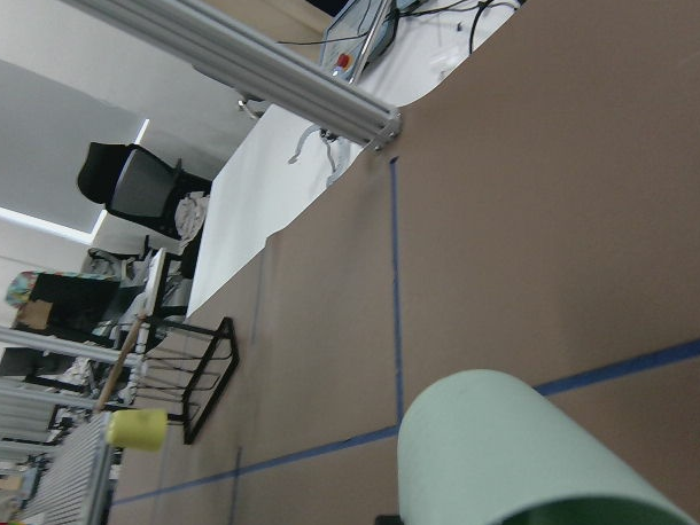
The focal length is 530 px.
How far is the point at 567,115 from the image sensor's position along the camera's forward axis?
0.472 meters

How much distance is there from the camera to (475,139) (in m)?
0.573

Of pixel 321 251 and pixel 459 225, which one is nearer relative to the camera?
pixel 459 225

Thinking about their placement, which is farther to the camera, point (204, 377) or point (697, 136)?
point (204, 377)

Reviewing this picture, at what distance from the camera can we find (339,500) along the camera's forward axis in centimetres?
58.8

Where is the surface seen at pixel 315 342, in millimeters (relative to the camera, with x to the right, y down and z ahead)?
(-49, 111, 741)

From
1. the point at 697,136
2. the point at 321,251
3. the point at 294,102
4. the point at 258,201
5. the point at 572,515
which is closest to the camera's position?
the point at 572,515

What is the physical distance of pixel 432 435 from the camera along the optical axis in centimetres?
18.7

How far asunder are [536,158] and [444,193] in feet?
0.406

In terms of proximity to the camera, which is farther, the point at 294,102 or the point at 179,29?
the point at 294,102

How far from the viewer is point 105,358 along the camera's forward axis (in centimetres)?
151.9

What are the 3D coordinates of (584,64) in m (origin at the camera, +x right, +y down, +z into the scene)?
(0.210, -0.177, 0.472)

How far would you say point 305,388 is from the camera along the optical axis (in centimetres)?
72.5

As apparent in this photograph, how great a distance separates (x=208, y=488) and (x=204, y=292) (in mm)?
765

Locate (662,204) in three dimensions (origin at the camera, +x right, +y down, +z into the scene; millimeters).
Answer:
(221, -41, 371)

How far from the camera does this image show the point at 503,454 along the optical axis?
0.153 meters

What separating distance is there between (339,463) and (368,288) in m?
0.210

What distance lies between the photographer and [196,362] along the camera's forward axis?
1162 millimetres

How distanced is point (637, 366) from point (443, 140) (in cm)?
35.4

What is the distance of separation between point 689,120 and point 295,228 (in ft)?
2.108

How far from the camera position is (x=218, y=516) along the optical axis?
838 millimetres

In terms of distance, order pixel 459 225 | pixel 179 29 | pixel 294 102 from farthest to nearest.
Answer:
pixel 294 102 → pixel 179 29 → pixel 459 225

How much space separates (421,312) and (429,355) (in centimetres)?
5.1
